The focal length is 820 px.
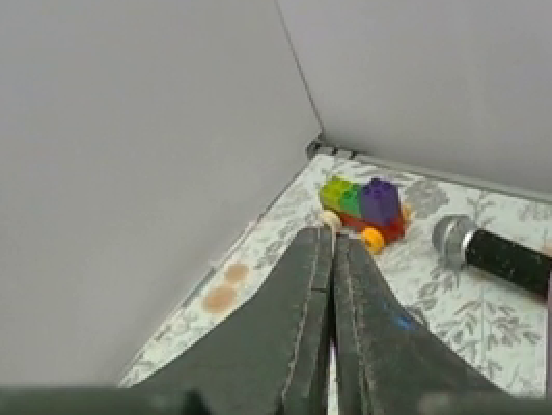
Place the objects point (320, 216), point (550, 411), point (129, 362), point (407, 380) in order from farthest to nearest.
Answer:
1. point (320, 216)
2. point (129, 362)
3. point (407, 380)
4. point (550, 411)

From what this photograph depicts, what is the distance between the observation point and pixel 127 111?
83.7cm

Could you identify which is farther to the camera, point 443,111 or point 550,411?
point 443,111

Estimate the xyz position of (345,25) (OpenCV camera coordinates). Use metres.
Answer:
(0.082, -0.212, 0.937)

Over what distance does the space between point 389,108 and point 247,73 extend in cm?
17.9

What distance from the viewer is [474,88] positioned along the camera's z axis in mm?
886

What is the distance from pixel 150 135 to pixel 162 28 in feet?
0.37

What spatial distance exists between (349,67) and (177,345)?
0.38m

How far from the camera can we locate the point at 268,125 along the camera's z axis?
1013mm

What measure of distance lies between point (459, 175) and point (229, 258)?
29.1 cm

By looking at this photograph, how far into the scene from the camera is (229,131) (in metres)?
0.96

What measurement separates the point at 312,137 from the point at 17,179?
0.44m

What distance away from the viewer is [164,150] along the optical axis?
2.913 ft

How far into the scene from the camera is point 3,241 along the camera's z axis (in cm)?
76.0

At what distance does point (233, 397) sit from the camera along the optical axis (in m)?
0.08

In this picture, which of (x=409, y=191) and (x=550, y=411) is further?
(x=409, y=191)

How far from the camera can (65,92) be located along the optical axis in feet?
2.54

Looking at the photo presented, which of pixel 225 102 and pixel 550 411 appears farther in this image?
pixel 225 102

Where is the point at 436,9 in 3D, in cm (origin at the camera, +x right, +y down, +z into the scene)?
(17.0, -21.0, 84.1)

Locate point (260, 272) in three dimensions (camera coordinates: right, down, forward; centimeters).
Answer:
(-1.6, 7.3, 94.1)

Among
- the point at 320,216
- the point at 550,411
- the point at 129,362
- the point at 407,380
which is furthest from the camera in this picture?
the point at 320,216

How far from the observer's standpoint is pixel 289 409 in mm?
73

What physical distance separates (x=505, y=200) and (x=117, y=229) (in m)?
0.43
